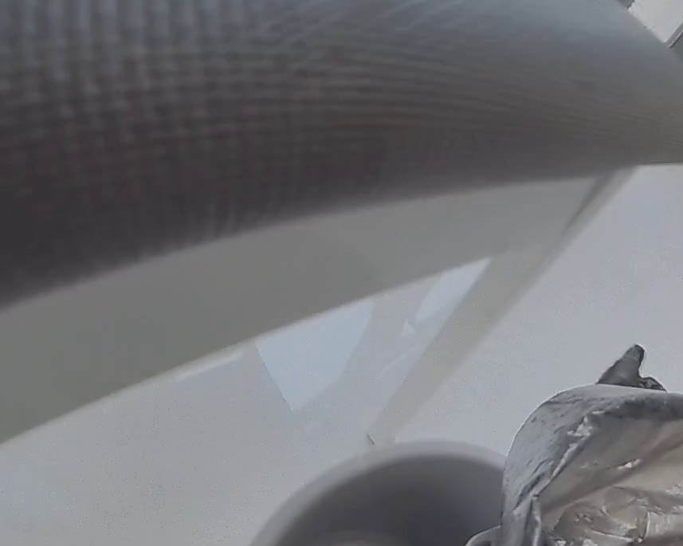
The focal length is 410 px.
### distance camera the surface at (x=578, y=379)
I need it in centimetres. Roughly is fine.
59

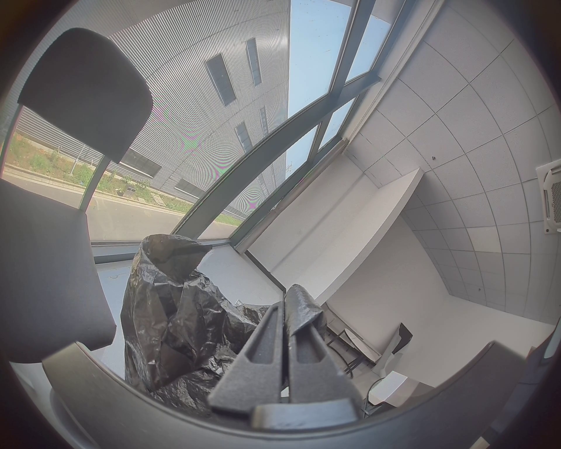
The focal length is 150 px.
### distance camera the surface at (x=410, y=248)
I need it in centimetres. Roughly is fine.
267

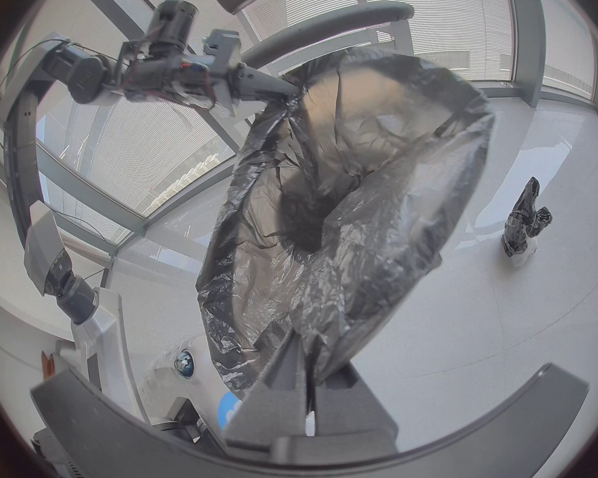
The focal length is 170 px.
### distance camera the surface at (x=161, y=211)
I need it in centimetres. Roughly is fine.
115

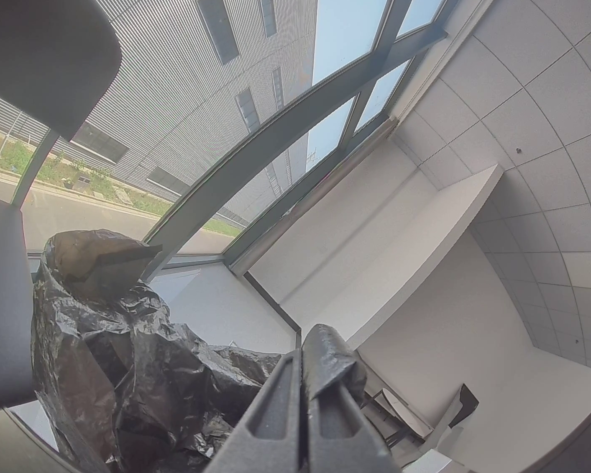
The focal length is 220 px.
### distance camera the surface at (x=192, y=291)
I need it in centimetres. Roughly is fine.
149

